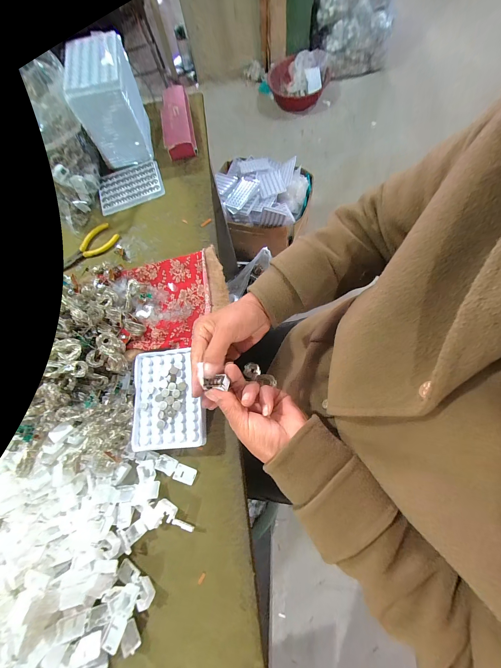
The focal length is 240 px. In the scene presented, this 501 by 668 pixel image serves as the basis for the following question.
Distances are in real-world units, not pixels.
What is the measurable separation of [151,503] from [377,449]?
0.928 feet

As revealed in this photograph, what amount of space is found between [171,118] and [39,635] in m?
0.776

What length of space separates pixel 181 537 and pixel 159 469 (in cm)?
8.5

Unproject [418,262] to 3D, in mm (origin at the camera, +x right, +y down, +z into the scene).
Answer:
(120, -51, 172)

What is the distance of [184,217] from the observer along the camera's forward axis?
440mm

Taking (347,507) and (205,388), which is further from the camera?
(205,388)

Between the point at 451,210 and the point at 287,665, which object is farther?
the point at 287,665

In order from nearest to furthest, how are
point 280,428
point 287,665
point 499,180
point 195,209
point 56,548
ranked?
1. point 499,180
2. point 280,428
3. point 56,548
4. point 195,209
5. point 287,665

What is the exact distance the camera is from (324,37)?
1.183 metres

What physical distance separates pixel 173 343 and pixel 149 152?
0.399 metres

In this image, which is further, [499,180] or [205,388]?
[205,388]

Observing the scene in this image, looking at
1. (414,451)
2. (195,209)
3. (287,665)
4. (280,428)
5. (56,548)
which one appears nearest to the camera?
(414,451)

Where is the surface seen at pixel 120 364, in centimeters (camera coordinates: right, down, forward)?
(-17.9, 4.2, 33.1)

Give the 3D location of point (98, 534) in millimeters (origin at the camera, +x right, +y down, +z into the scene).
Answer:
(-185, 243, 293)

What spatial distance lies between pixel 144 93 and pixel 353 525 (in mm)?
2504

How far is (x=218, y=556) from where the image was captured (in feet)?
0.968

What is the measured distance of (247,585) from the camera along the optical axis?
0.936 ft

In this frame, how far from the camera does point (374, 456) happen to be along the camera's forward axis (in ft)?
0.745

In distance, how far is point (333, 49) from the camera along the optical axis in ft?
4.056

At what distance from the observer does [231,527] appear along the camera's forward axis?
304mm

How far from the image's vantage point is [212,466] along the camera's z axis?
12.76 inches

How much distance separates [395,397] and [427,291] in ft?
0.284

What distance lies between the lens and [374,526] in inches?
8.20
